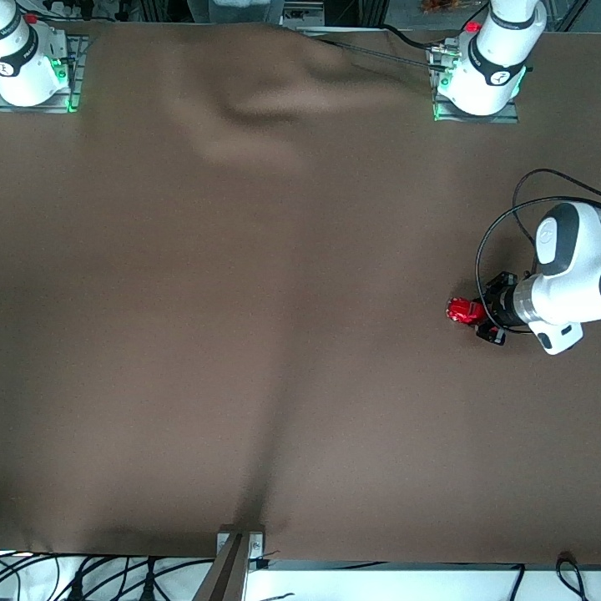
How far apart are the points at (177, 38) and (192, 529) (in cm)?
108.7
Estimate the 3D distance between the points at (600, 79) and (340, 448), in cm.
106.5
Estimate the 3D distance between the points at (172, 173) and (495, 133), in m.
0.733
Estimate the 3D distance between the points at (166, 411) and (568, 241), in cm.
72.5
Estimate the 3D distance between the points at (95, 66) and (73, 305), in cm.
59.7
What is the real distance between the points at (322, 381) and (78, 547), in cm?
53.1
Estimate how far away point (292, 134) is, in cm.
121.3
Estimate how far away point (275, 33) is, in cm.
128.0
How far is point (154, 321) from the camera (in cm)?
109.2
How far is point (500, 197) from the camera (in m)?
1.177
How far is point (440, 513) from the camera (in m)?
0.975
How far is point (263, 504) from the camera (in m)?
0.982
